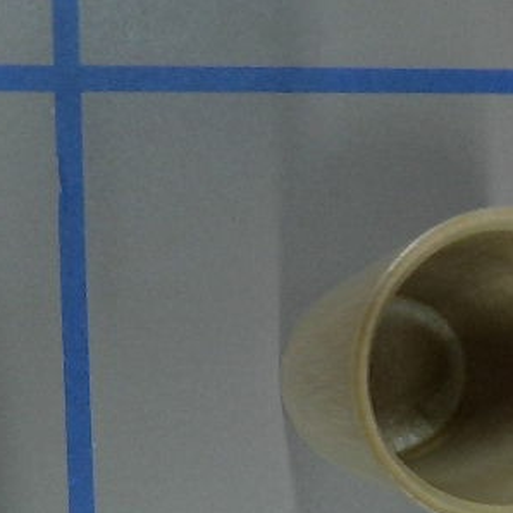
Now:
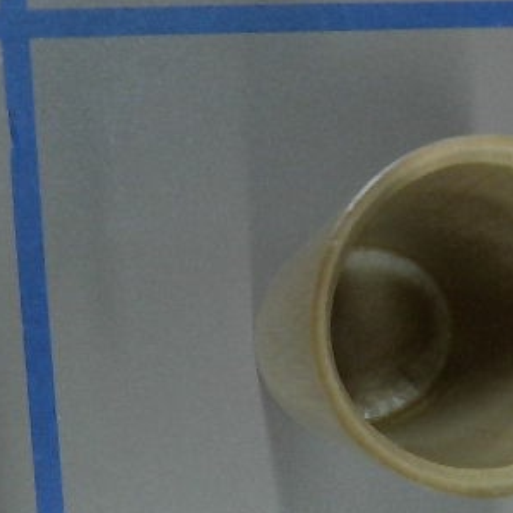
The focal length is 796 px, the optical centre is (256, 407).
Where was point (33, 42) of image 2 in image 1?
[84, 95]
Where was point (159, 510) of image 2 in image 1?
out of view
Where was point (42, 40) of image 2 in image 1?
[92, 94]
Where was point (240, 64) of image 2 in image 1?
[274, 121]
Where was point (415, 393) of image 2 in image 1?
[430, 430]
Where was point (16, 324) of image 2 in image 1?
[57, 355]
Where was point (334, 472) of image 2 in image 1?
[351, 503]
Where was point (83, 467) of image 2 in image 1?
[115, 492]
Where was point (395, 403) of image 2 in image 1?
[411, 439]
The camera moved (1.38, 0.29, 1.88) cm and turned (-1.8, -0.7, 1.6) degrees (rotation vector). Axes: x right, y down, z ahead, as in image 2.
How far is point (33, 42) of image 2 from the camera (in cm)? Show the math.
Match in image 1: (84, 95)
Lens distortion: small
Corrected for the turn = (84, 95) rotated by (1.8, 0.7, -1.6) degrees = (83, 72)
Parallax in x = 83 − 33 = 50 px
Pixels from centre = 83 − 256 = -173 px
Depth = (focal length × move right − pixels from centre × move ahead) / parallax = (796 × 1.38 − (-173) × 1.88) / 50 = (1098.48 − (-325.24)) / 50 = 1423.72 / 50 = 28.5 cm
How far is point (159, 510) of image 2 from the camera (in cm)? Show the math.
Match in image 1: out of view, so can't triangulate
Estimated depth ≈ 30.7 cm
